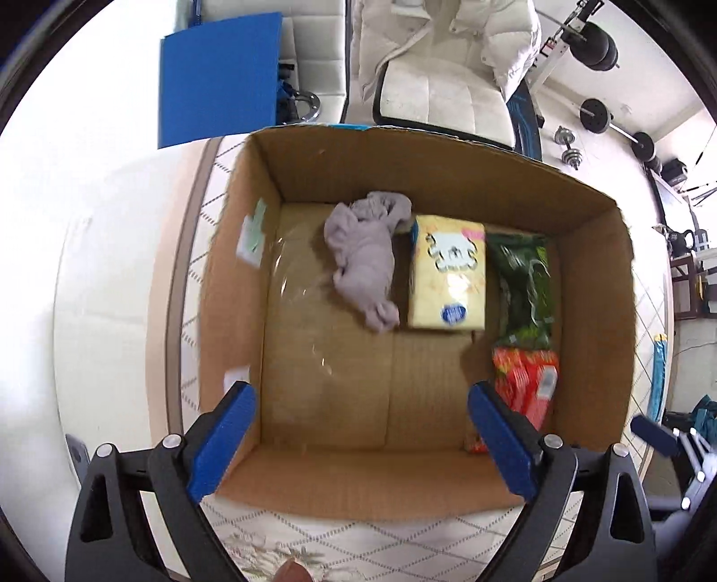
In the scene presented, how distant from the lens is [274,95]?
467 millimetres

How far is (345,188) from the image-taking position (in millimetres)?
228

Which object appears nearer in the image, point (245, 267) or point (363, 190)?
point (245, 267)

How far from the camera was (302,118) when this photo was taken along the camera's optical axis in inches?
23.06

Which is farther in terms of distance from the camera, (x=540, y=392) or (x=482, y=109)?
(x=482, y=109)

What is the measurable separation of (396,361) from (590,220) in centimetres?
25.7

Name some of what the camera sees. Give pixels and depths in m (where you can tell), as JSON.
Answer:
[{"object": "green wipes pack", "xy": [527, 286], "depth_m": 0.206}, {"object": "open cardboard box", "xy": [430, 178], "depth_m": 0.202}, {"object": "red packet", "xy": [527, 385], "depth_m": 0.202}, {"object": "white chair", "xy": [444, 72]}, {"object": "yellow tissue pack", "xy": [448, 273], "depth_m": 0.211}, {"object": "blue panel", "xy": [220, 72]}]

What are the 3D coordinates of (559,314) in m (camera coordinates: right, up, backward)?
(0.228, -0.012, -0.255)

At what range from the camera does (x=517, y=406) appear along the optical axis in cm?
20.3

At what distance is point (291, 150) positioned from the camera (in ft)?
0.573

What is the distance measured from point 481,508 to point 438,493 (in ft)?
0.118

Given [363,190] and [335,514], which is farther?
[363,190]

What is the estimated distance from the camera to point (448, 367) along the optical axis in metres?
0.249

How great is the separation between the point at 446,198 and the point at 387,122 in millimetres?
571

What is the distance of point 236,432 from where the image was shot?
8.7 centimetres

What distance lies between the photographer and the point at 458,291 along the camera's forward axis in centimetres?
21.1

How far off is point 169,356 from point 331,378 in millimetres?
184

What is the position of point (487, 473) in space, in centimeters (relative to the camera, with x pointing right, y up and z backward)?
(10.6, -14.2, -18.1)
